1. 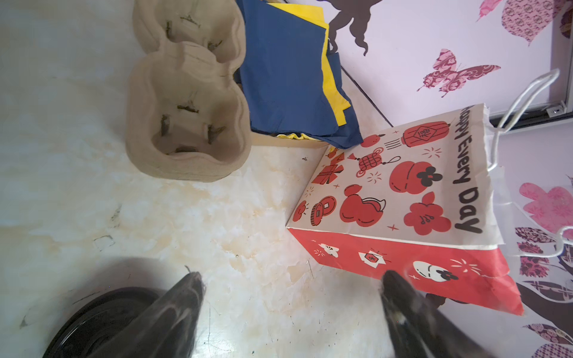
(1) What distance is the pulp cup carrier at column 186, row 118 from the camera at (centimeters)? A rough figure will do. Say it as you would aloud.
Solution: twenty-two centimetres
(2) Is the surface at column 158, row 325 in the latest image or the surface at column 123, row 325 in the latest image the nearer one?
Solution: the surface at column 158, row 325 in the latest image
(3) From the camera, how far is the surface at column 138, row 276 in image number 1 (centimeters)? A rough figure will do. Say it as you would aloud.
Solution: twenty centimetres
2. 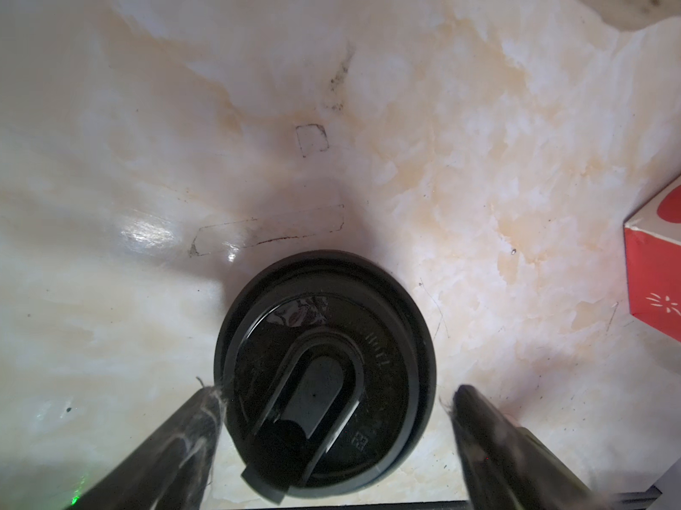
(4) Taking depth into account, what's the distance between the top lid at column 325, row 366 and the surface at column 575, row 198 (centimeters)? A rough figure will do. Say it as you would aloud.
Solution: eighteen centimetres
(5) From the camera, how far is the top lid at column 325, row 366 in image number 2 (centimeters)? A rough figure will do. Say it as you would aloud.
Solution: ten centimetres
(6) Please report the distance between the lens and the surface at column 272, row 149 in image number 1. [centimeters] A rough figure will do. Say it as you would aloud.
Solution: thirty-five centimetres
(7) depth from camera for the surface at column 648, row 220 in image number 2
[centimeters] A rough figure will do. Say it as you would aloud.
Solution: twenty centimetres
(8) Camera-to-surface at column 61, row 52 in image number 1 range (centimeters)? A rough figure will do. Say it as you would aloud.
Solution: nineteen centimetres
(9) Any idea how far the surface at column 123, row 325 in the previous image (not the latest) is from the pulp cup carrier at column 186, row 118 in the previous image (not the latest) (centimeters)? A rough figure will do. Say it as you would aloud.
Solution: nineteen centimetres
